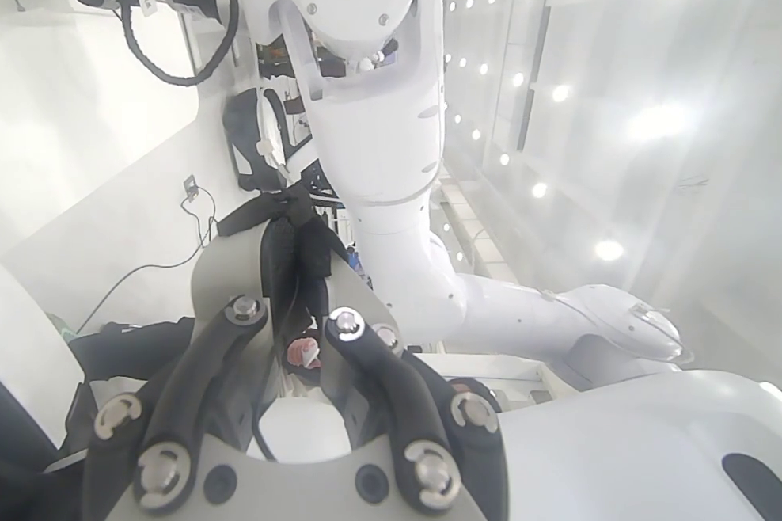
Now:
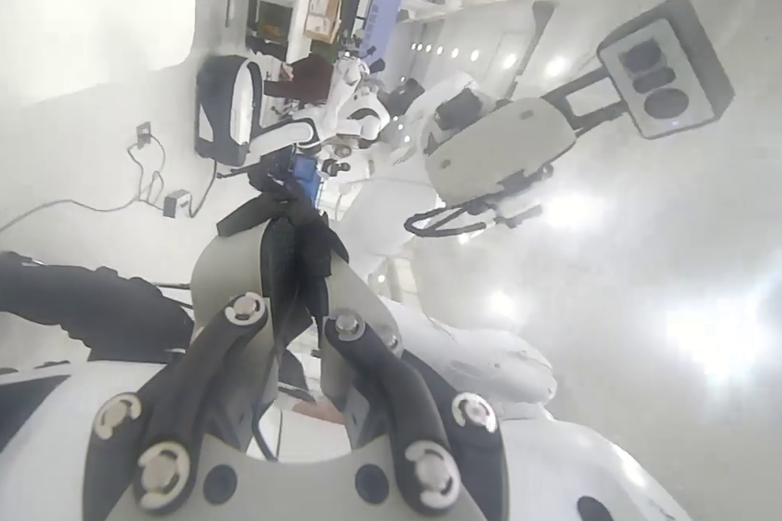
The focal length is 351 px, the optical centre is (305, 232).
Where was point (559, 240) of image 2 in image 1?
[655, 159]
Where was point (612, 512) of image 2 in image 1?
[771, 466]
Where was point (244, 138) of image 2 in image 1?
[279, 161]
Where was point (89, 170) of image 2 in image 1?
[154, 233]
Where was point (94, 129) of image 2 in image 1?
[149, 196]
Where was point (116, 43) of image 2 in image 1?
[132, 125]
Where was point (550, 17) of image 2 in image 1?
out of view
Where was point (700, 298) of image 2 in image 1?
out of view
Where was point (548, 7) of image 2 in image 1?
out of view
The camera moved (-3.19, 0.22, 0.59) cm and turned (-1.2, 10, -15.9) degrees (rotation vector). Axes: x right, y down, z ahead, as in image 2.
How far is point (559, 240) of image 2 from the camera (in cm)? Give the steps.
Same point in image 1: (655, 159)
Lens distortion: small
Without the rotation = (655, 159) rotated by (1.2, -10, 15.9) degrees = (557, 240)
Shift in x = 557 − 559 = -2 px, too small to triangulate
Estimated depth ≈ 435.3 cm
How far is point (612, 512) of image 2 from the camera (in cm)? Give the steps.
Same point in image 1: (771, 466)
Lens distortion: small
Without the rotation = (771, 466) rotated by (1.2, -10, 15.9) degrees = (567, 508)
Shift in x = 567 − 612 = -45 px
Pixels from centre = 567 − 305 = 262 px
Depth = (focal length × move right − pixels from centre × move ahead) / shift = (351 × (-3.19) − 262 × 0.59) / (-45) = (-1119.69 − 154.58) / (-45) = -1274.27 / (-45) = 28.3 cm
